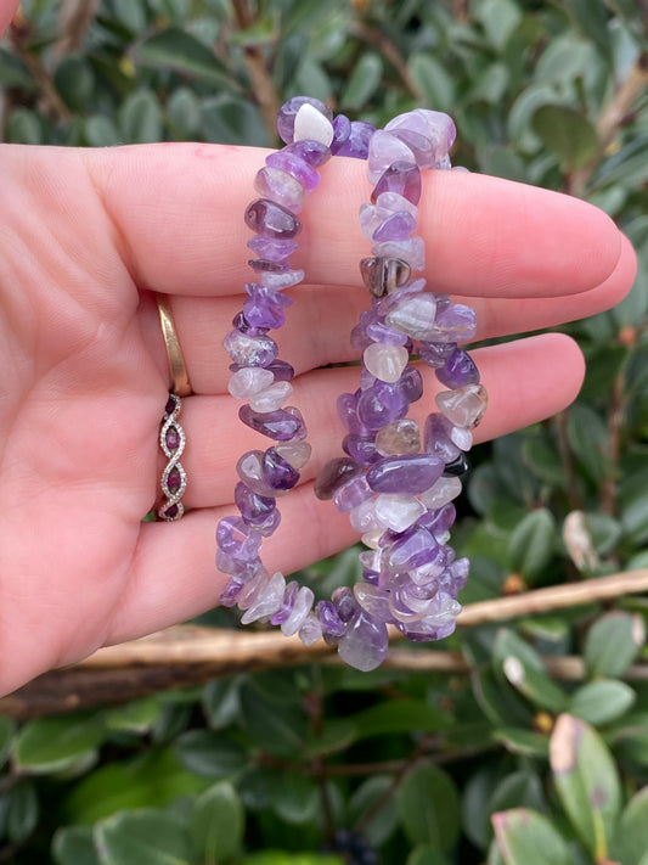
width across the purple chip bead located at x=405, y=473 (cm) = 0.5
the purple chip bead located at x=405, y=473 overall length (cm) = 1.1
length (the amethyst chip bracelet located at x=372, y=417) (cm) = 8.1
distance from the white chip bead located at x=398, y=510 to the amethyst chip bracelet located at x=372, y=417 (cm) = 1.4
